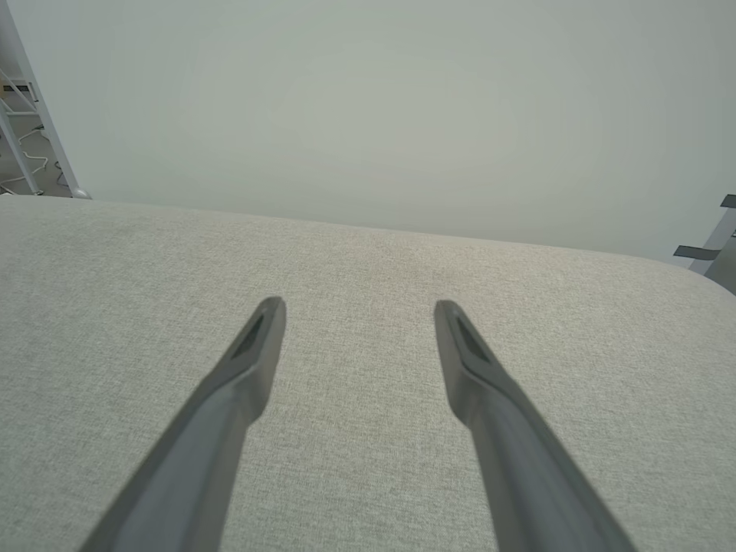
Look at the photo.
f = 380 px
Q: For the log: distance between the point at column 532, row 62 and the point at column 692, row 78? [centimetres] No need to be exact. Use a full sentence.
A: The point at column 532, row 62 and the point at column 692, row 78 sit about 20 centimetres from each other.
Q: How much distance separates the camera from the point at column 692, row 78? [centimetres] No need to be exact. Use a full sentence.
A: The camera is separated from the point at column 692, row 78 by 48 centimetres.
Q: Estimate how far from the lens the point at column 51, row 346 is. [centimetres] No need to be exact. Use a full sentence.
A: Looking through the camera, the point at column 51, row 346 is about 26 centimetres away.
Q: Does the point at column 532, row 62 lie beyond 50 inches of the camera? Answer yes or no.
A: No.
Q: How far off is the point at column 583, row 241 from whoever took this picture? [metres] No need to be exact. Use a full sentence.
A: The camera is separated from the point at column 583, row 241 by 0.63 metres.
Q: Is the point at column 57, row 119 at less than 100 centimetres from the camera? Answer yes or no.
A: Yes.
